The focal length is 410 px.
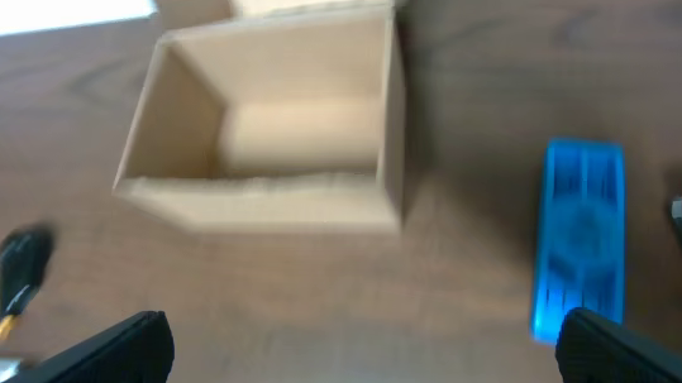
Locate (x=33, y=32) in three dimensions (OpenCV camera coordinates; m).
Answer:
(-0.407, -0.211, 0.559)

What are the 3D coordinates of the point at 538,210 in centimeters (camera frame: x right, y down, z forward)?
(15.3, 1.5, 31.1)

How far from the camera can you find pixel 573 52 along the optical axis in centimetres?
35.4

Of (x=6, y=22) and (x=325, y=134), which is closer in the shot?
(x=325, y=134)

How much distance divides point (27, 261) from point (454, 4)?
47.9cm

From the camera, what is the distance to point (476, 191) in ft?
1.079

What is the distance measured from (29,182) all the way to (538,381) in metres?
0.522

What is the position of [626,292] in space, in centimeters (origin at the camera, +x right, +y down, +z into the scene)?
(20.0, 7.1, 27.5)

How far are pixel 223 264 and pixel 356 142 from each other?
0.521 feet

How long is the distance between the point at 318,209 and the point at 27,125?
16.05 inches

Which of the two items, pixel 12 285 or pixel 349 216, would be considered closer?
pixel 349 216

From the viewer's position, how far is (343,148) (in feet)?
1.226

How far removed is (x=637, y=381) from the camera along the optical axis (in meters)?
0.066

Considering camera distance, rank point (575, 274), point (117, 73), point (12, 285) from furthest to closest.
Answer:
1. point (117, 73)
2. point (12, 285)
3. point (575, 274)

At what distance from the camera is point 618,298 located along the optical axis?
25.4 cm

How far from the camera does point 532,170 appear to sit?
324mm

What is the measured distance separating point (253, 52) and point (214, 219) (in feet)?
0.472

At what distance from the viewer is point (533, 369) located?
27.2 cm

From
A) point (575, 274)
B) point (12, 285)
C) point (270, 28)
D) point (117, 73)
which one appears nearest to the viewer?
point (575, 274)

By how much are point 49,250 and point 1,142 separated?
0.579 ft

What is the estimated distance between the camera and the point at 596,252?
0.870 feet

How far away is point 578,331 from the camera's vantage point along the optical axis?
0.277 ft

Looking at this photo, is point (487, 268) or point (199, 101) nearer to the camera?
point (487, 268)
